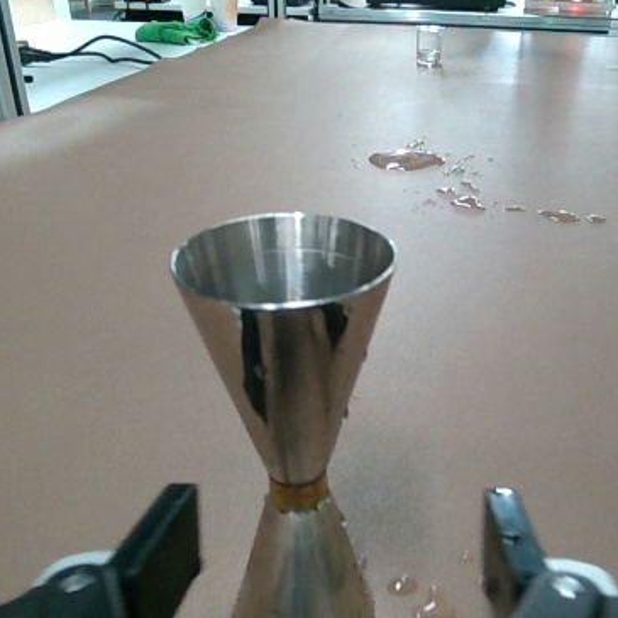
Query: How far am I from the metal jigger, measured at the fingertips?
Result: around 6.7 cm
